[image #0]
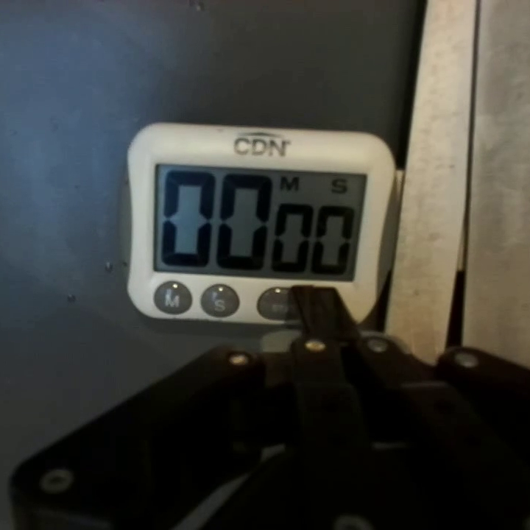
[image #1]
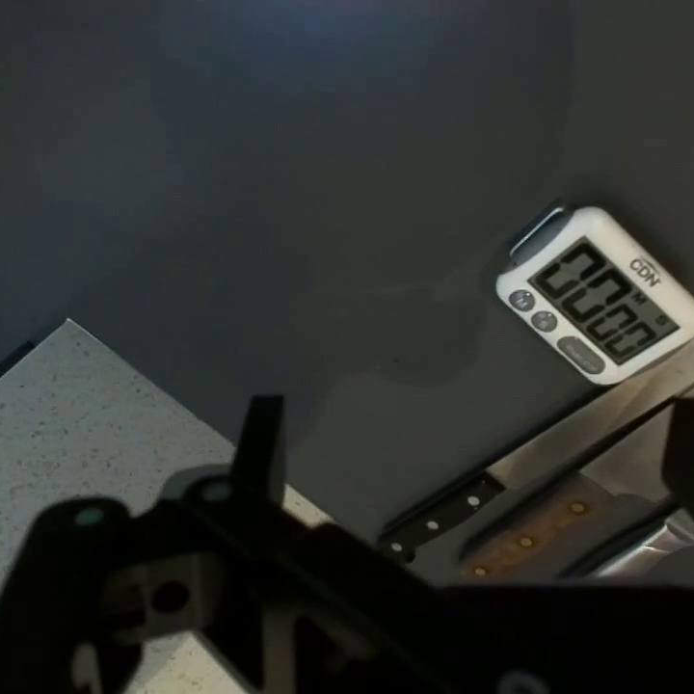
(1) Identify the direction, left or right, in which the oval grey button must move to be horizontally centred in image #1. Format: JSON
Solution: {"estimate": "left"}
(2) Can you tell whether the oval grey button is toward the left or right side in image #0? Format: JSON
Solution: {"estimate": "left"}
